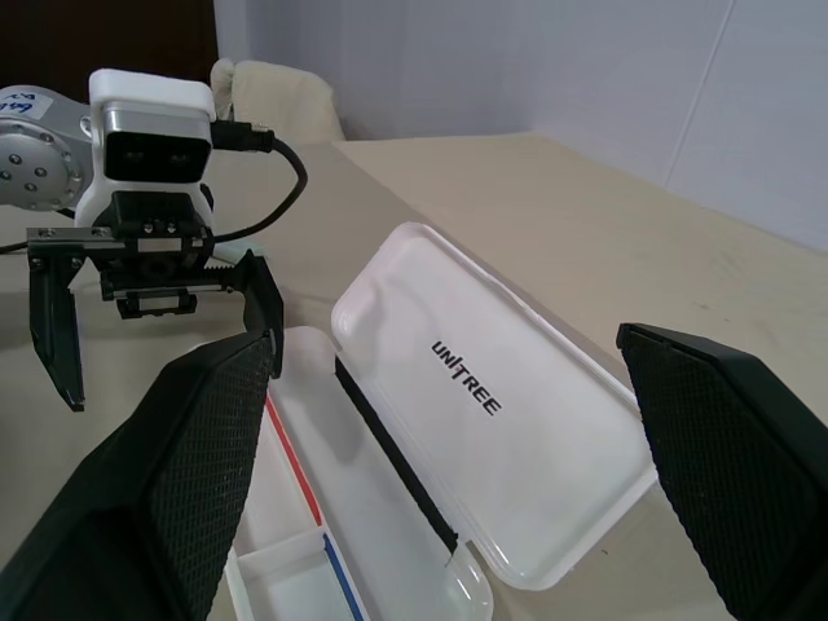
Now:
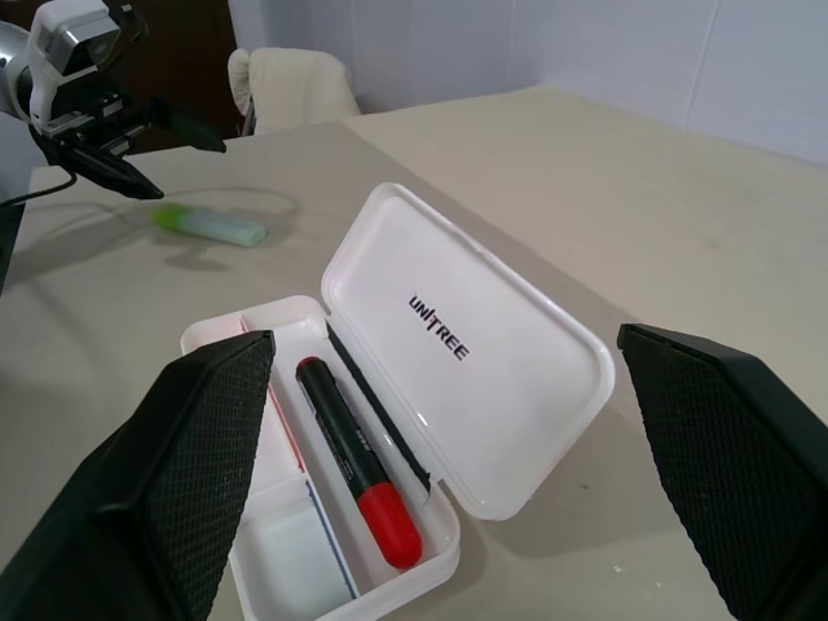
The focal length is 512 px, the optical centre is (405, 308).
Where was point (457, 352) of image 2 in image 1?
[487, 406]
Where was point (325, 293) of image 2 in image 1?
[335, 327]
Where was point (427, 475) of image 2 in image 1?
[455, 535]
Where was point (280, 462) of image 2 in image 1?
[293, 514]
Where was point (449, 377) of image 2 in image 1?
[478, 432]
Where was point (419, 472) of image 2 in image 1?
[443, 531]
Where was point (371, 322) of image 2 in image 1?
[388, 364]
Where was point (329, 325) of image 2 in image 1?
[339, 361]
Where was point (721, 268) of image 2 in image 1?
[713, 329]
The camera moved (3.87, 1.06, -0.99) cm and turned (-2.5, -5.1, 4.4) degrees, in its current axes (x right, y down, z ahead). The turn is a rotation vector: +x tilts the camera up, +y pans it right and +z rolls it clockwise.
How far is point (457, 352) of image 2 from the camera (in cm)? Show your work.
Same point in image 1: (487, 406)
Lens distortion: small
Corrected for the turn = (487, 406) rotated by (2.5, 5.1, -4.4) degrees = (540, 376)
Disparity in x = 540 - 457 = 83 px
Pixels from centre = 540 - 405 = 135 px
Depth = (focal length · move right - pixels from centre · move ahead) / disparity = (512 · 3.87 - 135 · (-0.99)) / 83 = (1981.44 - (-133.65)) / 83 = 2115.09 / 83 = 25.5 cm
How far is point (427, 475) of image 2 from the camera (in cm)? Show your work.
Same point in image 1: (455, 535)
Lens distortion: small
Corrected for the turn = (455, 535) rotated by (2.5, 5.1, -4.4) degrees = (517, 506)
Disparity in x = 517 - 427 = 90 px
Pixels from centre = 517 - 405 = 112 px
Depth = (focal length · move right - pixels from centre · move ahead) / disparity = (512 · 3.87 - 112 · (-0.99)) / 90 = (1981.44 - (-110.88)) / 90 = 2092.32 / 90 = 23.2 cm
